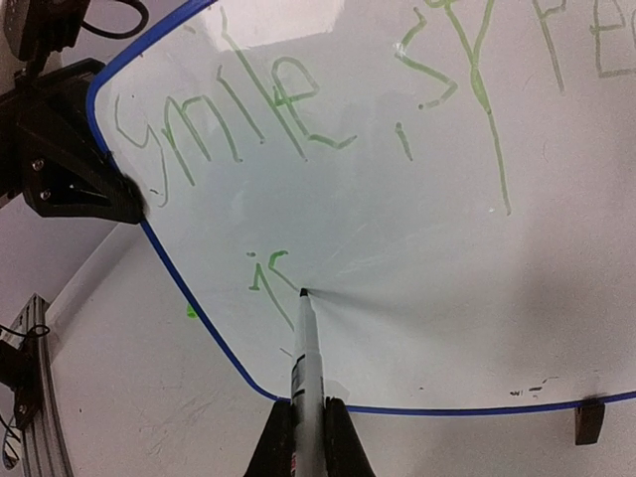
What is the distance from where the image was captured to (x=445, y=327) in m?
0.125

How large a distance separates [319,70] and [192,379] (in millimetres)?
272

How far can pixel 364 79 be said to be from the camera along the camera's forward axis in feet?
0.276

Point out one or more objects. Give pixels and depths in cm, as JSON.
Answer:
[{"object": "white marker pen", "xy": [306, 348], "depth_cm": 10.4}]

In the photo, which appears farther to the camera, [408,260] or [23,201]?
[23,201]

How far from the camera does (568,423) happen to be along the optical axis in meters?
0.132

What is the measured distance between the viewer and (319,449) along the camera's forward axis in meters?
0.073

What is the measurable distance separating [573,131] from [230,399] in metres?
0.267

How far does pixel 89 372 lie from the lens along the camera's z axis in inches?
13.50

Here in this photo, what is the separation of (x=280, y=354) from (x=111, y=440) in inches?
9.62

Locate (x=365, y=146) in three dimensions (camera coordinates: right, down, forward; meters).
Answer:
(0.016, -0.027, 0.095)

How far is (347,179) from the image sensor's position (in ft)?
0.340

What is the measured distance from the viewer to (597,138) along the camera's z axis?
6.7 cm

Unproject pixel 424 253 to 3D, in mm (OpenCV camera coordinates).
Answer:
(38, 5, 109)

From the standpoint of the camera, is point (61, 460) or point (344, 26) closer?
point (344, 26)

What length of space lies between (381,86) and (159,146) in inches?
3.38

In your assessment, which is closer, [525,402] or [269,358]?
[525,402]

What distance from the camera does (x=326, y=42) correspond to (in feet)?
0.266
